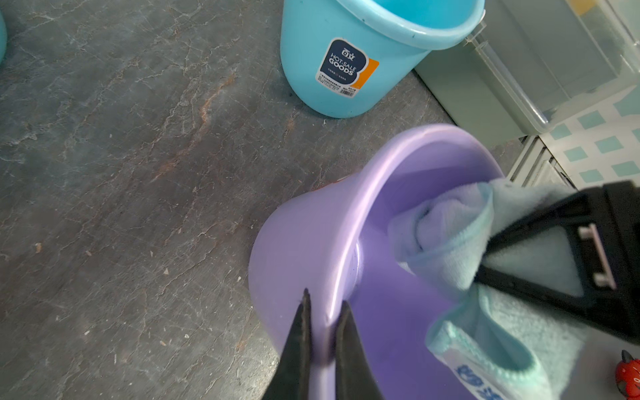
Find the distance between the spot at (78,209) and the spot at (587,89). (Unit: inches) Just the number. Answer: 25.2
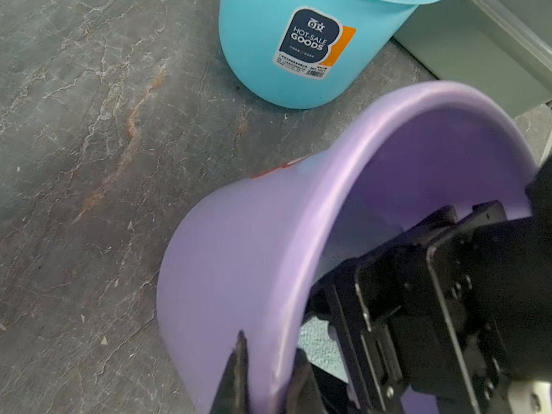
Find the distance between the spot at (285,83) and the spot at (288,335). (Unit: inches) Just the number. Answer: 11.4
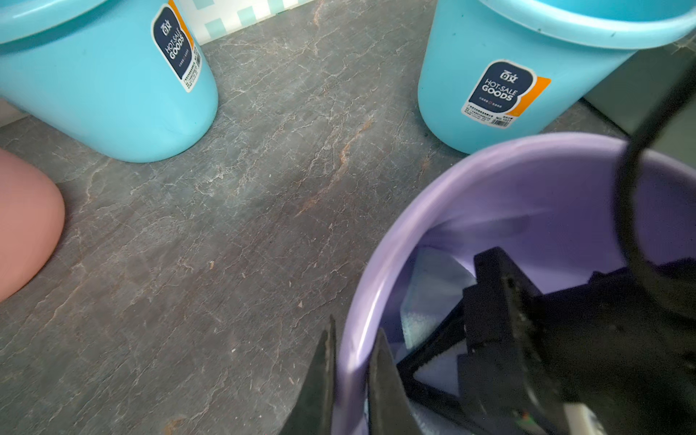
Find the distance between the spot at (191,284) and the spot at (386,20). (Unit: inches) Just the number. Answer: 19.5
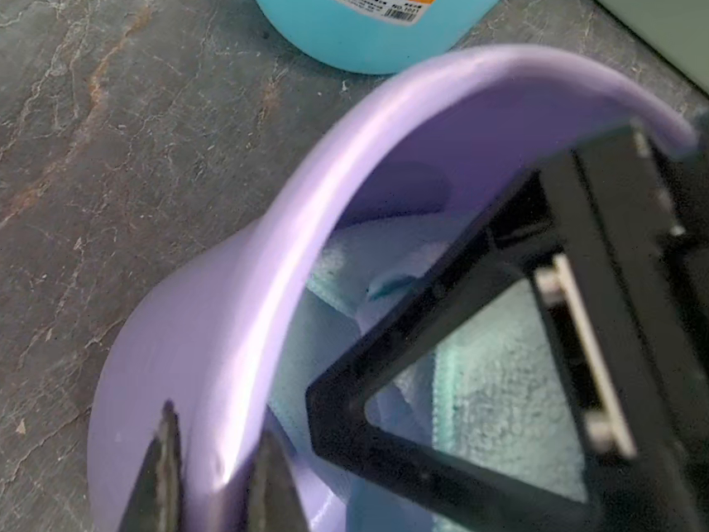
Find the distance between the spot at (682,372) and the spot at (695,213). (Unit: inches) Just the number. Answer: 1.0
